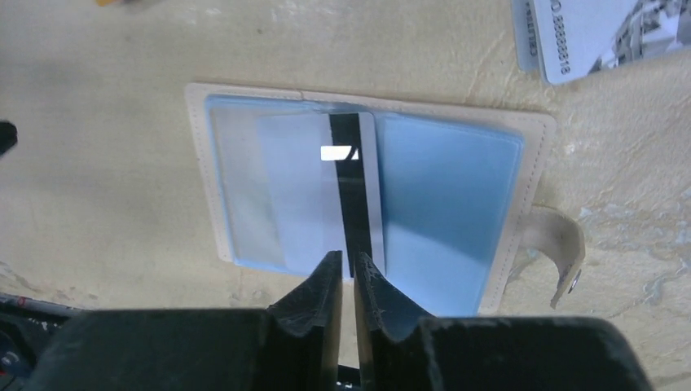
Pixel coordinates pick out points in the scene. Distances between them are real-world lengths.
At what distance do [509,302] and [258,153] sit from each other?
0.148 metres

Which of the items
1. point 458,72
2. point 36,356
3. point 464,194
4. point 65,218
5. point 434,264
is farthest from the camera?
point 36,356

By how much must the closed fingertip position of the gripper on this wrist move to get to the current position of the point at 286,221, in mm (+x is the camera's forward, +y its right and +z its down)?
(43, -34, -15)

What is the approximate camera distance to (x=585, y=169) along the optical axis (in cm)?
14.1

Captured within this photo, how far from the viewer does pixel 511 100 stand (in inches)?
5.35

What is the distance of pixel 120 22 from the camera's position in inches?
6.34

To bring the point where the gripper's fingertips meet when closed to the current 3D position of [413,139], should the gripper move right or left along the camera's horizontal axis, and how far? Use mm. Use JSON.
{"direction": "right", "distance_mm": 28}

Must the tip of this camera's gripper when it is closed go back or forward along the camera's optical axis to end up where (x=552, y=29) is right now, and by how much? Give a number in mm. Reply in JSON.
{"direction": "back", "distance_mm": 39}

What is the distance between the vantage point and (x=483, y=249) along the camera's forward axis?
16.8 cm

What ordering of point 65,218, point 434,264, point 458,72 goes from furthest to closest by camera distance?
point 65,218, point 434,264, point 458,72

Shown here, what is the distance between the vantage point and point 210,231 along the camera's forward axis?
21.0 cm

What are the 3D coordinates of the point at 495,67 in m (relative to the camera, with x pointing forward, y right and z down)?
(0.132, 0.054, -0.050)

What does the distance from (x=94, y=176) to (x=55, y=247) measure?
0.306 ft

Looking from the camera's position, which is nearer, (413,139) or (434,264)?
(413,139)

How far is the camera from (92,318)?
1.31 inches

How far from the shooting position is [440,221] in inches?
6.55

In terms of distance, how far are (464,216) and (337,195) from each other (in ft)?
0.197

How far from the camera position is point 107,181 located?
21.2 cm

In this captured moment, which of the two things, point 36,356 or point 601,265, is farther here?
point 36,356

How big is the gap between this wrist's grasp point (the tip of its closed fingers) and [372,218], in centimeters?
3.0

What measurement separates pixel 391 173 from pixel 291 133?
0.050 m

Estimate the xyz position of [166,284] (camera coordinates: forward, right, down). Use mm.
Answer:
(246, -130, 59)

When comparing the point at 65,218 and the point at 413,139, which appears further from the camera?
the point at 65,218

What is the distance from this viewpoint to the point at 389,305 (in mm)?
86

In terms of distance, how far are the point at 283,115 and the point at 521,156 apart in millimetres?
103

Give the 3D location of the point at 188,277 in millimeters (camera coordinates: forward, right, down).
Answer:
(236, -110, 52)

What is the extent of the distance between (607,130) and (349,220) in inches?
4.42
